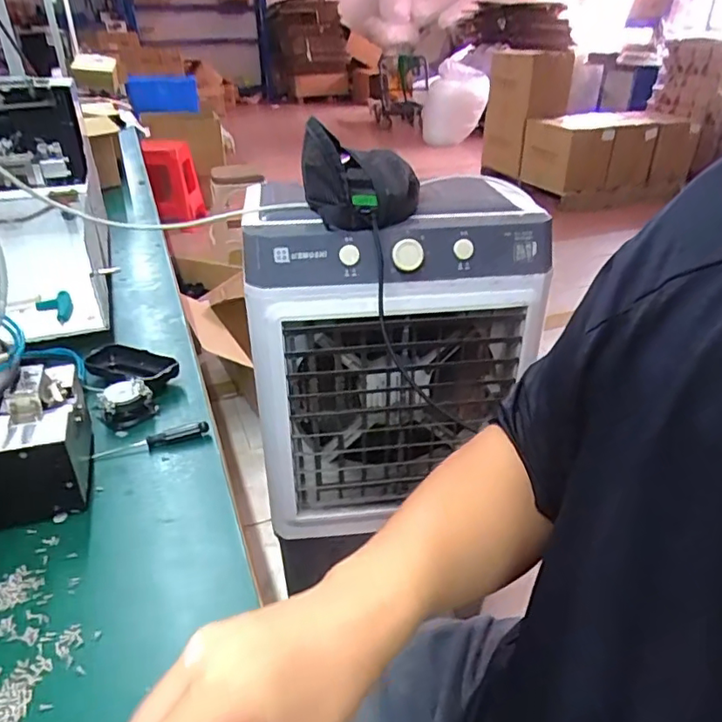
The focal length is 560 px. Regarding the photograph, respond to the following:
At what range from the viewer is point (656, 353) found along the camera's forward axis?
28.3cm

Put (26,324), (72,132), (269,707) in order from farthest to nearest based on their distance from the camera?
1. (72,132)
2. (26,324)
3. (269,707)

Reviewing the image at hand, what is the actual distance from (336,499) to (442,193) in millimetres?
506

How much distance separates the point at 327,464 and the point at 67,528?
468mm

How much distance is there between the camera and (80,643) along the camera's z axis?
1.252 feet

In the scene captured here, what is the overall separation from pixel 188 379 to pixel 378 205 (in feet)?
1.051

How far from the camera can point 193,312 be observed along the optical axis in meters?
1.808

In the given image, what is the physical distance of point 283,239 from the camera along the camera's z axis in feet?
2.314

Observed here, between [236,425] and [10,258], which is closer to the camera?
[10,258]

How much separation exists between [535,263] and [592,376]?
0.440 metres

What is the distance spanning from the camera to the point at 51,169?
79.7 centimetres

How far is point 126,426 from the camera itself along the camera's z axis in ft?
1.910

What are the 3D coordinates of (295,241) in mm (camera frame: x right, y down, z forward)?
(-83, -150, 704)

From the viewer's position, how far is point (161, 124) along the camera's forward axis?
255.8 centimetres

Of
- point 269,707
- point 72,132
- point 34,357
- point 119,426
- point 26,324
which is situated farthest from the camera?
point 72,132

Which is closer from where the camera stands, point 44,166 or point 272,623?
point 272,623

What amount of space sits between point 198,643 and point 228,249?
107.06 inches

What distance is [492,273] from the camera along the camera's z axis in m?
0.733

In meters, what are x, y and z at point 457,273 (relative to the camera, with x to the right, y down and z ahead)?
(0.125, -0.114, 0.726)

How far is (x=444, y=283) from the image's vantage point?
0.728 metres

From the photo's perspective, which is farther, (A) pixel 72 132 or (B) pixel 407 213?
(A) pixel 72 132

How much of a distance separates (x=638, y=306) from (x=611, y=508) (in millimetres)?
109

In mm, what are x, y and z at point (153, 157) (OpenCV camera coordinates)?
(-960, -940, 2585)
